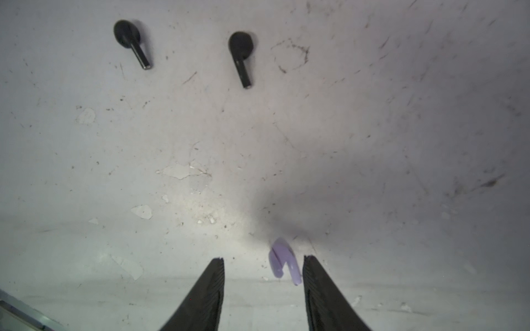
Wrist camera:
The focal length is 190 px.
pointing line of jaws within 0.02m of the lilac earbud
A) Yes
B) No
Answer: B
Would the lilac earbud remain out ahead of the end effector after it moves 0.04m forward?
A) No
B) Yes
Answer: A
